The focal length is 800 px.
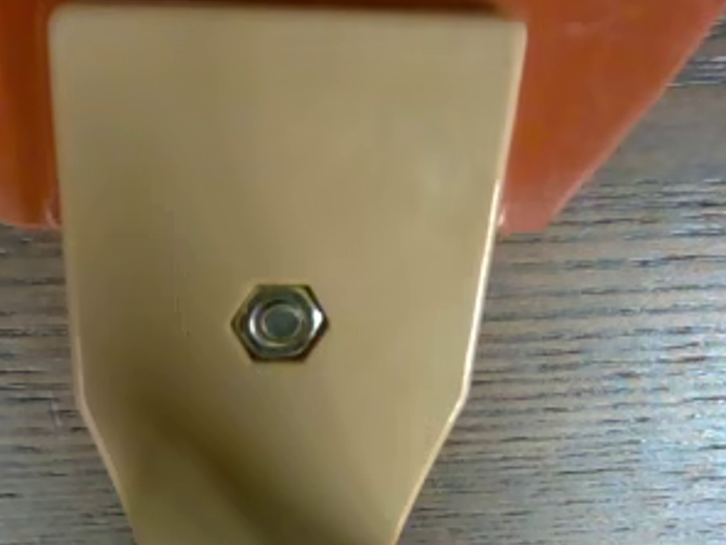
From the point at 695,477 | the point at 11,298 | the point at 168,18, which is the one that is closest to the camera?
the point at 168,18

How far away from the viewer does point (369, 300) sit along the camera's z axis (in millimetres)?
65

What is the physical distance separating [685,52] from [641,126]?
0.018 meters

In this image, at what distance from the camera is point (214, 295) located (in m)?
0.063

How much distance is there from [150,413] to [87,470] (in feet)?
0.084

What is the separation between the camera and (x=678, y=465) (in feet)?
0.326

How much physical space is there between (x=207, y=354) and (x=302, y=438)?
12 millimetres

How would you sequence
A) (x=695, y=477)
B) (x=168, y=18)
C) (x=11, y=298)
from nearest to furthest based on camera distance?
(x=168, y=18), (x=11, y=298), (x=695, y=477)

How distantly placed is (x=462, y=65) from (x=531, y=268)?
0.032 meters

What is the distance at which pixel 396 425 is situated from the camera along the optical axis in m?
0.069

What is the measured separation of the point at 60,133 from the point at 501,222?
3.5cm

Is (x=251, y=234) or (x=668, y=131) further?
(x=668, y=131)

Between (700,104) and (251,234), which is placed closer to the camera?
(251,234)

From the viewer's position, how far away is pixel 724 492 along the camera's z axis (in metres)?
0.102

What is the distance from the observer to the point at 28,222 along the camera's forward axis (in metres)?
0.063

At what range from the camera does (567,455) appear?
0.315ft

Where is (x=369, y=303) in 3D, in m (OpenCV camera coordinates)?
(0.000, 0.003, 0.065)

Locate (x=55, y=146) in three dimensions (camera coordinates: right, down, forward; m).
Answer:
(-0.024, -0.010, 0.060)

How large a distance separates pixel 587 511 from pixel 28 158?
7.7 centimetres

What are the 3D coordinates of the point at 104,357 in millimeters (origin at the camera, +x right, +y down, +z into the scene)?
(-21, 7, 63)

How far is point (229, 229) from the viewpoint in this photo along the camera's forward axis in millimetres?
61

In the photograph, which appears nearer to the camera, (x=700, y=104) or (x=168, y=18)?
(x=168, y=18)

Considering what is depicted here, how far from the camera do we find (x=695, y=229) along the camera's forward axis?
3.44 inches
